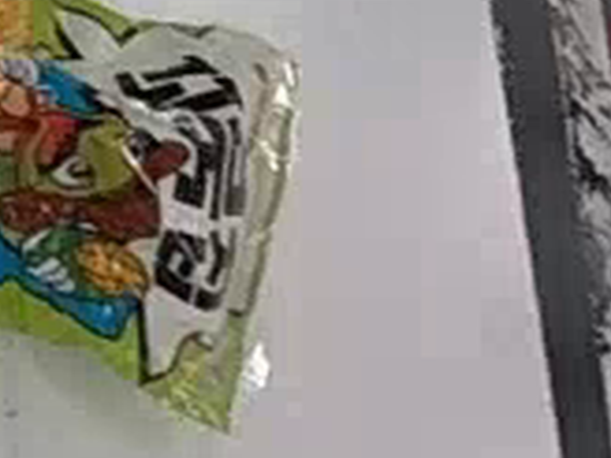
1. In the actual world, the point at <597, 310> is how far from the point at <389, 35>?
They're about 80.5 in apart.
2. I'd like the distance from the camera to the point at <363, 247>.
About 17.3 in from the camera.
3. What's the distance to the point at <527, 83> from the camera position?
Maybe 91.1 in.
